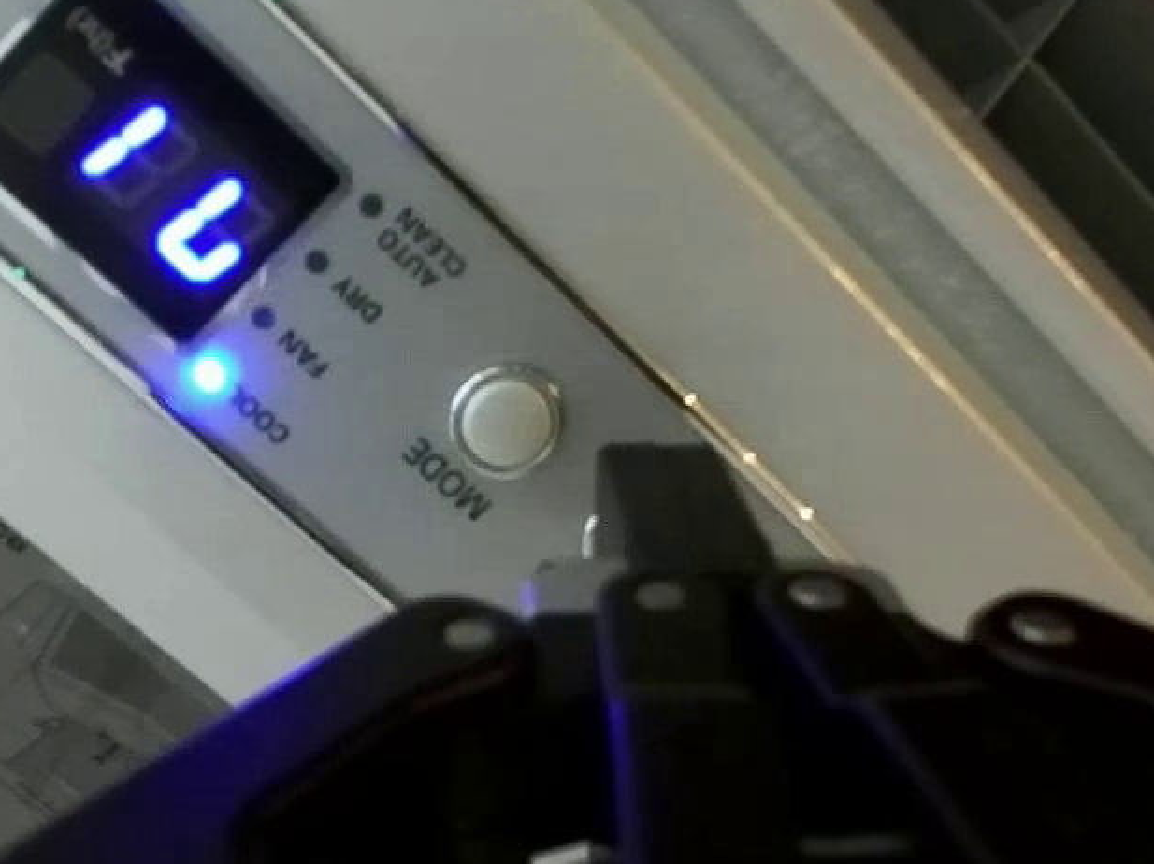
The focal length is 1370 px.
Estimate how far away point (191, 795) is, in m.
0.10
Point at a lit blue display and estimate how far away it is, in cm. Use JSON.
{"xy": [137, 139], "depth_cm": 16.8}
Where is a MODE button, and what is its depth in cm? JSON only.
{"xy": [507, 423], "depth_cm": 17.9}
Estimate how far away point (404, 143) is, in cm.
17.1
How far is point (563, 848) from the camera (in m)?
0.13
